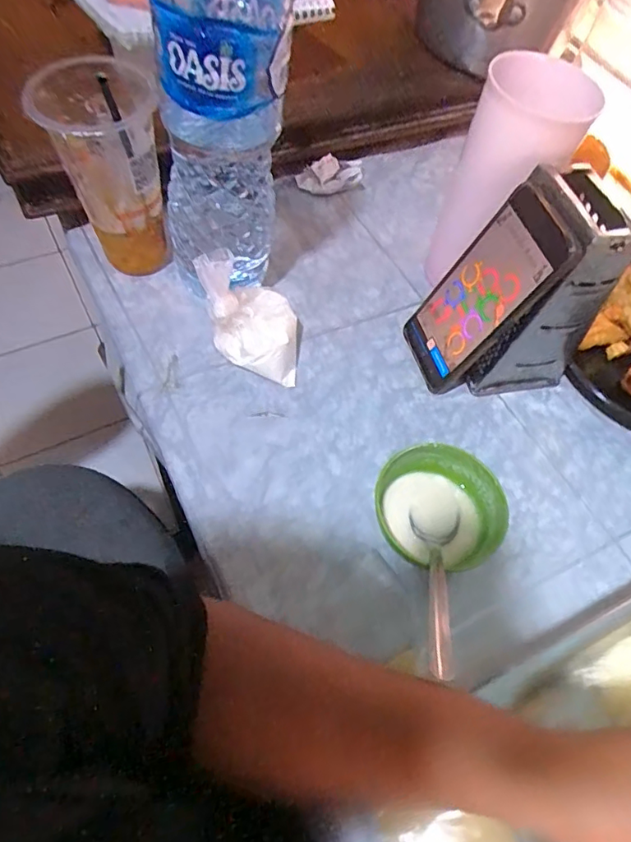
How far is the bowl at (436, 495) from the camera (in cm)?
40.3
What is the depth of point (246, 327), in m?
0.41
